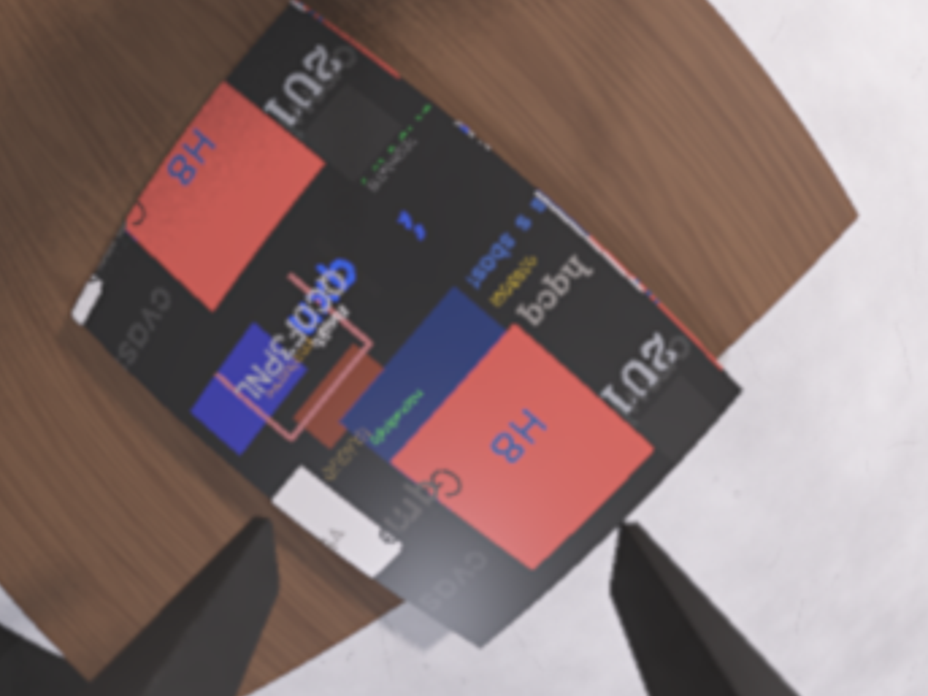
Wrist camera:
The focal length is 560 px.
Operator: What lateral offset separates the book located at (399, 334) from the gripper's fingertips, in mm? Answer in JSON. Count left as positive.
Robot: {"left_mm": 13}
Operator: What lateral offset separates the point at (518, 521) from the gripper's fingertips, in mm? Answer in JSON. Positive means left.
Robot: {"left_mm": -22}
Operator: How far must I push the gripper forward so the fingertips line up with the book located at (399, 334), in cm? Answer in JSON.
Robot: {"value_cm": 7.0}
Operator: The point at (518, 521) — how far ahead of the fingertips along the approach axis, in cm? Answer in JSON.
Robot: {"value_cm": 6.9}
